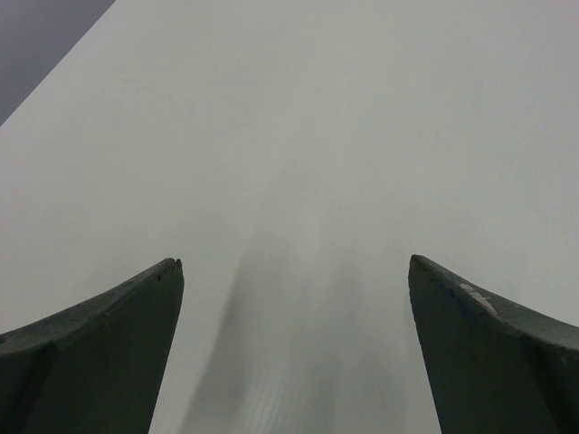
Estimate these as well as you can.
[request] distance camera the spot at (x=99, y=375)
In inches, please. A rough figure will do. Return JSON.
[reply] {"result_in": 3}
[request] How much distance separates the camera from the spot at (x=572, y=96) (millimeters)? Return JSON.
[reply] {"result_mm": 275}
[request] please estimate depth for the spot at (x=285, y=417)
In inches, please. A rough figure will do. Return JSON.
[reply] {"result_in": 7}
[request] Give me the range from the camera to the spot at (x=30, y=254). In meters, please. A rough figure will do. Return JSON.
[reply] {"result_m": 0.23}
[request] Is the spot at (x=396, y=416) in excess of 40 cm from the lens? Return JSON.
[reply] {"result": false}
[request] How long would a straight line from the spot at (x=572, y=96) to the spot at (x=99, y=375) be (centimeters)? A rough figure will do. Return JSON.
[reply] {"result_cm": 33}
